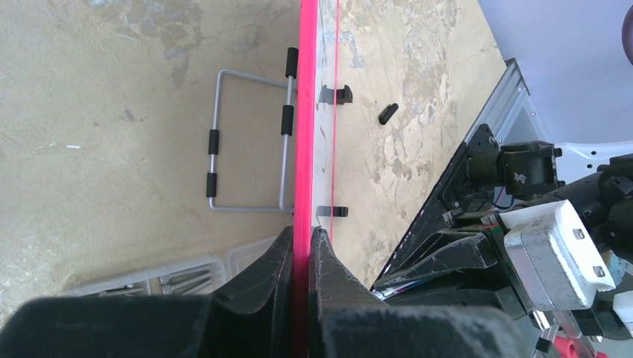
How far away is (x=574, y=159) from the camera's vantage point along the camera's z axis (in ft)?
1.457

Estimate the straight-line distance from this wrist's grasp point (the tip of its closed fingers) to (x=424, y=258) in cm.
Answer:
17.5

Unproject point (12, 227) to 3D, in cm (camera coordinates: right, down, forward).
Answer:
(-24.9, 3.7, 25.5)

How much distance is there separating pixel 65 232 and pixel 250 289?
0.929ft

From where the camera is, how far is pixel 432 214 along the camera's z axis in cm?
54.1

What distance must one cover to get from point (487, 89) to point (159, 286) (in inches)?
26.31

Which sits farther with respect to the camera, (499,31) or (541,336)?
(541,336)

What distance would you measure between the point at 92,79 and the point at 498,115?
2.247ft

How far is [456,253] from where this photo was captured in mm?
235

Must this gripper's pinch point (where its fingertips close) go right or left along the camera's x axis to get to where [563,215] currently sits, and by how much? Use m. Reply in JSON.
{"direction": "right", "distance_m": 0.132}

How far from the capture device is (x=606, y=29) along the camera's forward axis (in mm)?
568

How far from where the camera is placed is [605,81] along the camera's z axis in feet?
2.053

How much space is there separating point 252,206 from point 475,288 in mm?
240

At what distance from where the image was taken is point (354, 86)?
45.4cm

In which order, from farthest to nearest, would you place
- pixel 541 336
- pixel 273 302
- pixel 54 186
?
pixel 541 336, pixel 54 186, pixel 273 302

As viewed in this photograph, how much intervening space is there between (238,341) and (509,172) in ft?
1.794

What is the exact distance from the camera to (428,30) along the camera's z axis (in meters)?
0.545

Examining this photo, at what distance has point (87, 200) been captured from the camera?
28.2 centimetres

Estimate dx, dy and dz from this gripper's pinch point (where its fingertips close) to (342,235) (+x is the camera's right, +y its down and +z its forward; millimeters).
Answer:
(37, 49, 292)

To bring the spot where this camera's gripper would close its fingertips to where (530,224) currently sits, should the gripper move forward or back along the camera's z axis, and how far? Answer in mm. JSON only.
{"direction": "forward", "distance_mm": 28}

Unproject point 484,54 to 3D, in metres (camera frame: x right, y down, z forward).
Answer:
(0.328, -0.258, 0.643)

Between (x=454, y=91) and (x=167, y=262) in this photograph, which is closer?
(x=167, y=262)

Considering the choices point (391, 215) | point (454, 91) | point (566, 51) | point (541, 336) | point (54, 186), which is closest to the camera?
point (54, 186)

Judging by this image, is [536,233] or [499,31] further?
[499,31]

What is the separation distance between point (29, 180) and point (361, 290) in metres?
0.312

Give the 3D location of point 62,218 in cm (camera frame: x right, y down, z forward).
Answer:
(-22.3, 3.2, 27.2)

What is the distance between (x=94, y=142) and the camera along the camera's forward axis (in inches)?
11.23
